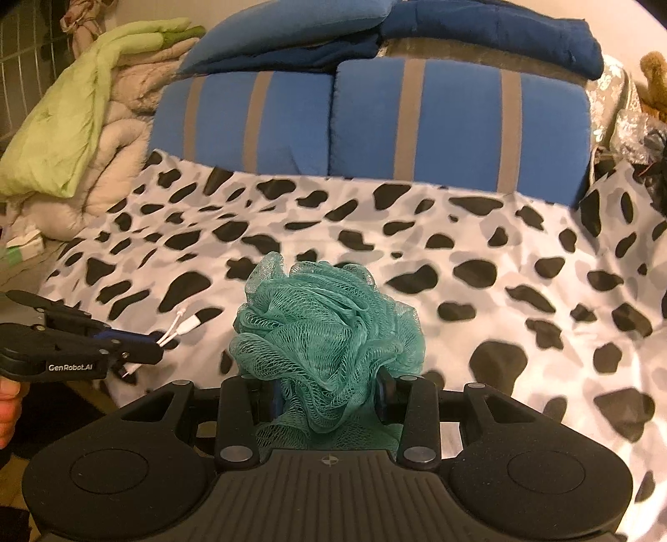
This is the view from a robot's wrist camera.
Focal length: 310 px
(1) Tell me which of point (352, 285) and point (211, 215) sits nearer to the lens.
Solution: Point (352, 285)
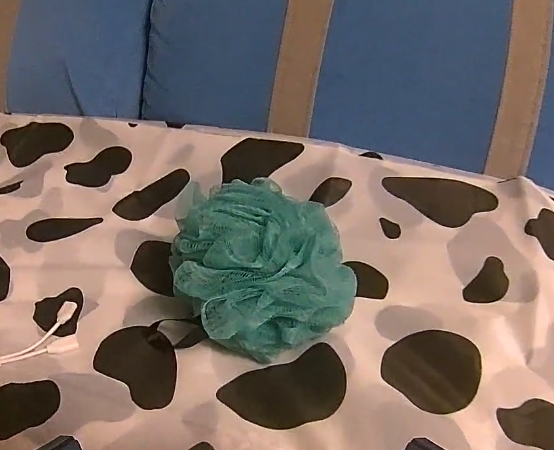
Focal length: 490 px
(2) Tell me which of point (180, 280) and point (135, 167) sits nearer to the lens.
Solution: Point (180, 280)
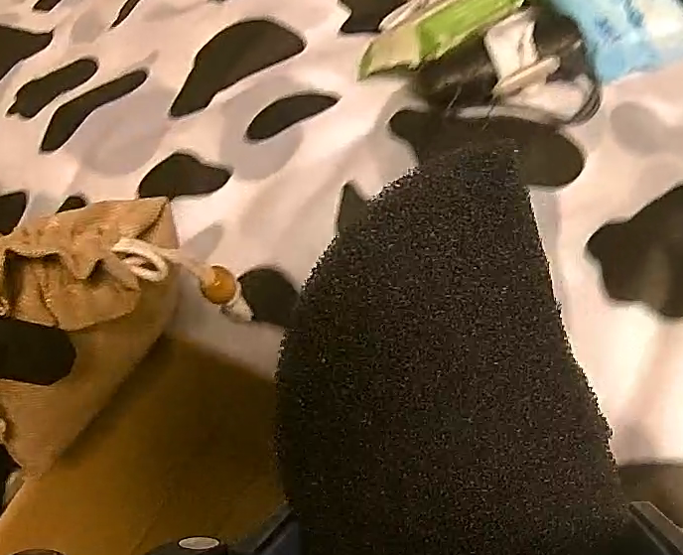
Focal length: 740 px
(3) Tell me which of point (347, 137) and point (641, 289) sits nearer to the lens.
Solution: Point (641, 289)
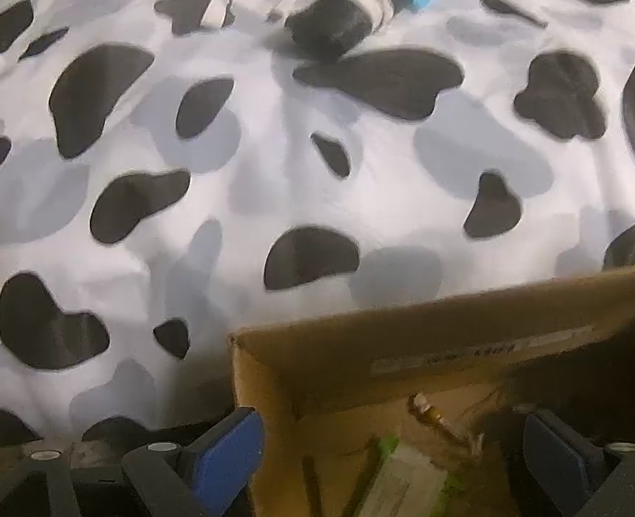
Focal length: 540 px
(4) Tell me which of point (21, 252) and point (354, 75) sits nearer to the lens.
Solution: Point (21, 252)
